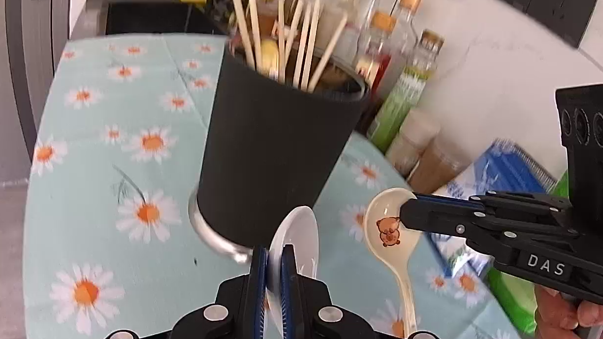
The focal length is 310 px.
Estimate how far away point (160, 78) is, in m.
0.456
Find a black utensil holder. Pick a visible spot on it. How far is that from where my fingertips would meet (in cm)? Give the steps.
Where the fingertips would meet: at (275, 258), depth ≈ 13.1 cm
Black utensil holder: at (274, 141), depth ≈ 18.6 cm
Ahead = object depth − fingertip depth = 18.6 − 13.1 = 5.5 cm
Right of the fingertips ≈ 0.0 cm
Down from the fingertips ≈ -5.7 cm
Straight-line distance = √(ahead² + right² + down²) = √(5.5² + 0.0² + (-5.7)²) = 7.9 cm
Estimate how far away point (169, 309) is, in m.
0.208
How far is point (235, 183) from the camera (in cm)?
21.8
